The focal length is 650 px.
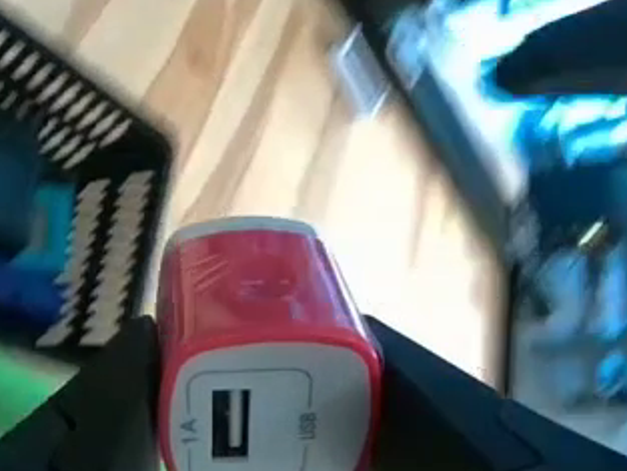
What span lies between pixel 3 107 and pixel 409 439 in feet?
0.73

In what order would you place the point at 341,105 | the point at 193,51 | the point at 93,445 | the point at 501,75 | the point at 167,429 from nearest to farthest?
the point at 93,445 → the point at 167,429 → the point at 501,75 → the point at 193,51 → the point at 341,105

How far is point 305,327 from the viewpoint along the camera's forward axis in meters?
0.08

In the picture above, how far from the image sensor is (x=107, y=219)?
267 mm

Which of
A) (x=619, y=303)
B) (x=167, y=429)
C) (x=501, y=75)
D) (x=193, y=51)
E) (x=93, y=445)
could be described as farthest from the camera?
(x=619, y=303)

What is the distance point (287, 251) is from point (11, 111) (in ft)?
0.62

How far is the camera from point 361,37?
56.5 cm

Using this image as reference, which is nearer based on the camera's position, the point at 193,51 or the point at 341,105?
the point at 193,51

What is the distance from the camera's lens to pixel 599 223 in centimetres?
361.3

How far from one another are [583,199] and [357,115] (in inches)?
133.44

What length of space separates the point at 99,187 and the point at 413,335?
350mm

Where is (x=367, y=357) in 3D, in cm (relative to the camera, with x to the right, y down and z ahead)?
(0.6, 1.5, 8.5)

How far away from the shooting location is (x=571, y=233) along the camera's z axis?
3.68 metres

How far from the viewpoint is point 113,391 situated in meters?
0.07

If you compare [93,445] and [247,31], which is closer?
[93,445]

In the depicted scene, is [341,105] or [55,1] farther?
[341,105]

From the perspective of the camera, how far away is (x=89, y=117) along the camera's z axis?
0.843ft

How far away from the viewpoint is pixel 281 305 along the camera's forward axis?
87 mm

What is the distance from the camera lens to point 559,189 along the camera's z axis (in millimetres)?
3719

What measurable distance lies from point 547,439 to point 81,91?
22.3 centimetres

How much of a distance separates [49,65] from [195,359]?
192 millimetres

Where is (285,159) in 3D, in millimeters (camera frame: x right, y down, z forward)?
(-21, -52, 449)

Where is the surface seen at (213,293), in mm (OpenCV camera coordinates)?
(-14, 8, 91)
